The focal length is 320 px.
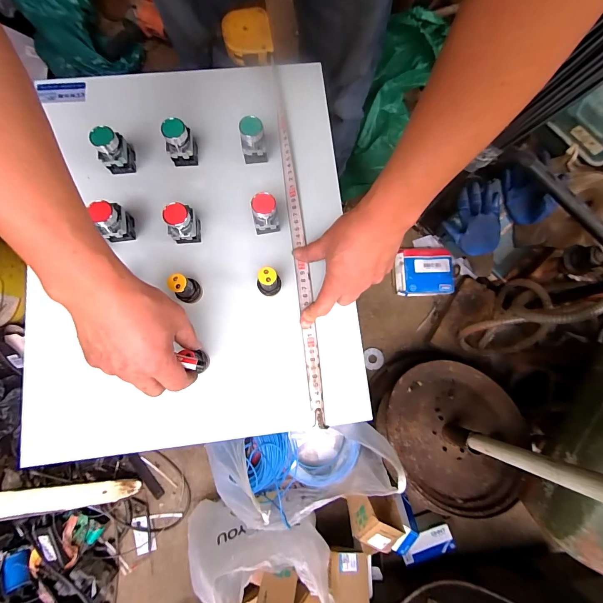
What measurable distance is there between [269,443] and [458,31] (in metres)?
0.713

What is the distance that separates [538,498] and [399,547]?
345 millimetres

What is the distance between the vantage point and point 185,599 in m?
0.823

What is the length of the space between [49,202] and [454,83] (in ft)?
0.994

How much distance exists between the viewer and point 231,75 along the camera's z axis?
43.5 cm

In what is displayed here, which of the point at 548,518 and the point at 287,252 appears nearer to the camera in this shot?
the point at 287,252

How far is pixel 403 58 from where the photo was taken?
74.4 cm

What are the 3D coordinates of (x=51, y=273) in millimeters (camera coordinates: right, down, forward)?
(-187, -21, 240)

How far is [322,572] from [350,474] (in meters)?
0.194

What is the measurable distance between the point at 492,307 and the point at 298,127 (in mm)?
750

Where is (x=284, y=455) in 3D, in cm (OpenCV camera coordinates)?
(-3.9, 34.9, 72.6)

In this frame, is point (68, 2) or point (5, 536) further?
point (68, 2)

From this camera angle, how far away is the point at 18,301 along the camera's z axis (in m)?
0.792

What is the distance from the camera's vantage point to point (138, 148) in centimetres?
43.9

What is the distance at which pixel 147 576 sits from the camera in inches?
32.82

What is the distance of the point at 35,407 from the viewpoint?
0.373 metres

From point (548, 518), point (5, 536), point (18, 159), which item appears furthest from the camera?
point (5, 536)

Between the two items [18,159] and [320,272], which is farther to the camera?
[320,272]

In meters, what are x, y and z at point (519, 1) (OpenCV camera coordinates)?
(0.132, -0.182, 0.195)

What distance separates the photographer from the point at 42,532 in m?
0.781

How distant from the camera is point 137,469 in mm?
874

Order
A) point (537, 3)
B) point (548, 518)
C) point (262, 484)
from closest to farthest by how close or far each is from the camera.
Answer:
1. point (537, 3)
2. point (548, 518)
3. point (262, 484)

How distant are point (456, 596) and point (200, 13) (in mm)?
1135
